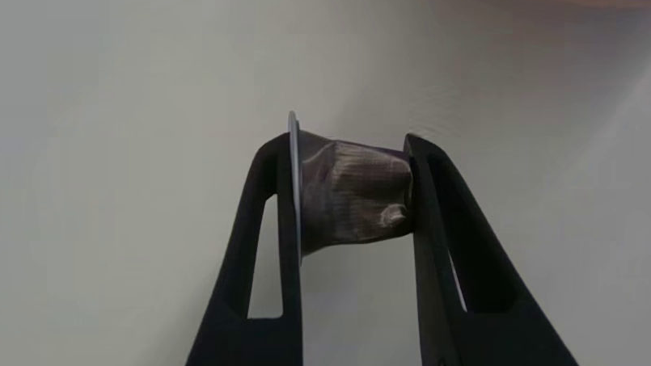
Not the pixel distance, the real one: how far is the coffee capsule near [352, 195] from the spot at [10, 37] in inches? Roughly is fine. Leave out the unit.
6
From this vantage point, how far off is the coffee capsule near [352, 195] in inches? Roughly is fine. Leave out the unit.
4
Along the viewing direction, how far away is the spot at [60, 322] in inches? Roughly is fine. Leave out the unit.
8
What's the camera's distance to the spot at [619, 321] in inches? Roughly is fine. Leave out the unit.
8
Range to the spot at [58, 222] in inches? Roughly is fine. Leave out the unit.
8
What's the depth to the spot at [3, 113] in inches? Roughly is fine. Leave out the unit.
8
